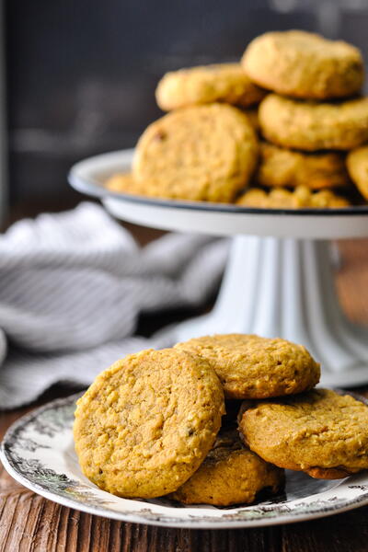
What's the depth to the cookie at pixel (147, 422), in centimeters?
48.8

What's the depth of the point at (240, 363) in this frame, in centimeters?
50.1

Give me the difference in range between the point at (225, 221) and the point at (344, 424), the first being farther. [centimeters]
15.0

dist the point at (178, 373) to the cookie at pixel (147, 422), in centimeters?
2.4

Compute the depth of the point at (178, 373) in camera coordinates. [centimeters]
49.2

